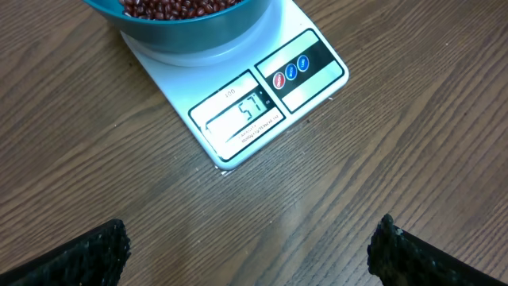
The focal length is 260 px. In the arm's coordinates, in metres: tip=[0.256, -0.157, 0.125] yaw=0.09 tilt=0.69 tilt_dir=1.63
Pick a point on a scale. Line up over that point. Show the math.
Scale: at (242, 87)
Spot straight below the gripper: (249, 218)
Offset right in the picture ≈ -0.008 m
Offset up in the picture ≈ 0.112 m
Picture right, in the arm's axes = (cos(yaw), sin(yaw)) = (cos(0.09), sin(0.09)) = (0.996, 0.090)
Picture up, in the arm's axes = (-sin(yaw), cos(yaw)) = (-0.090, 0.996)
Move = offset right * picture right + offset up * picture up = -0.008 * (0.996, 0.090) + 0.112 * (-0.090, 0.996) = (-0.018, 0.111) m
Target = tip + move = (0.256, -0.157) + (-0.018, 0.111) = (0.238, -0.046) m
Distance to move = sqrt((-0.018)^2 + 0.111^2) = 0.112 m
Lined up to begin with (within 0.02 m)? 0.112 >= 0.02, so no
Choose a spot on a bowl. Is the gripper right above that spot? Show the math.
Bowl: at (194, 35)
Spot straight below the gripper: (249, 218)
Offset right in the picture ≈ -0.038 m
Offset up in the picture ≈ 0.118 m
Picture right, in the arm's axes = (cos(yaw), sin(yaw)) = (cos(0.09), sin(0.09)) = (0.996, 0.090)
Picture up, in the arm's axes = (-sin(yaw), cos(yaw)) = (-0.090, 0.996)
Move = offset right * picture right + offset up * picture up = -0.038 * (0.996, 0.090) + 0.118 * (-0.090, 0.996) = (-0.048, 0.114) m
Target = tip + move = (0.256, -0.157) + (-0.048, 0.114) = (0.208, -0.043) m
Distance to move = sqrt((-0.048)^2 + 0.114^2) = 0.124 m
Lined up (within 0.02 m)? 0.124 >= 0.02, so no
